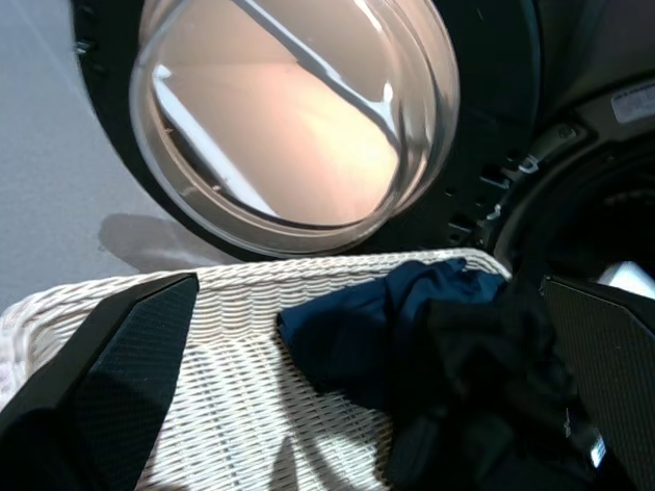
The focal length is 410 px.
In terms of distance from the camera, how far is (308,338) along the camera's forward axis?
323 mm

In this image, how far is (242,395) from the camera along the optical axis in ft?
0.967

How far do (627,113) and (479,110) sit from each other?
0.388 feet

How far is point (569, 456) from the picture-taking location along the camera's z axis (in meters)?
0.286

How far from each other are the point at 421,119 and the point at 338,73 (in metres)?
0.081

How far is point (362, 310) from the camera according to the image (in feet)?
1.163

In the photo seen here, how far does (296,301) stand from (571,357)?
0.260 metres

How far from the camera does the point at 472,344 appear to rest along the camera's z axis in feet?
1.102

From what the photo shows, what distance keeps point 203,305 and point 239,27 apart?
21.5cm

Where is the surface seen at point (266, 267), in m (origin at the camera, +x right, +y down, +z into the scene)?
(-0.046, 0.017, 0.309)

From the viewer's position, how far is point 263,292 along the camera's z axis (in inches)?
12.42

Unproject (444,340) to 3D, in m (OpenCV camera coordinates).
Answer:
(0.096, 0.078, 0.335)

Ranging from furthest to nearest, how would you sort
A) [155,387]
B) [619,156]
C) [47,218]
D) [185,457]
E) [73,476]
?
[47,218] → [619,156] → [185,457] → [155,387] → [73,476]

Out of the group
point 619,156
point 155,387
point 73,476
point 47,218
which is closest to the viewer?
point 73,476

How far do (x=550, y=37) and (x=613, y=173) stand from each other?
133 millimetres

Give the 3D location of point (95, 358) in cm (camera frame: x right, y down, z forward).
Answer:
(-3.9, 1.9, 6.7)

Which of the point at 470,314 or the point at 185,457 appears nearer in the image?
the point at 185,457

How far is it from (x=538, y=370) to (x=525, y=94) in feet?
0.728

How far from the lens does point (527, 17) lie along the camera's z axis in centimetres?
28.8

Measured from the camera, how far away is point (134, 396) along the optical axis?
76 millimetres

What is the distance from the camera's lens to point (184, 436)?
0.852 feet

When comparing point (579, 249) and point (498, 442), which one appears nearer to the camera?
point (498, 442)

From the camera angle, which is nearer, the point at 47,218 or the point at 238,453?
the point at 238,453
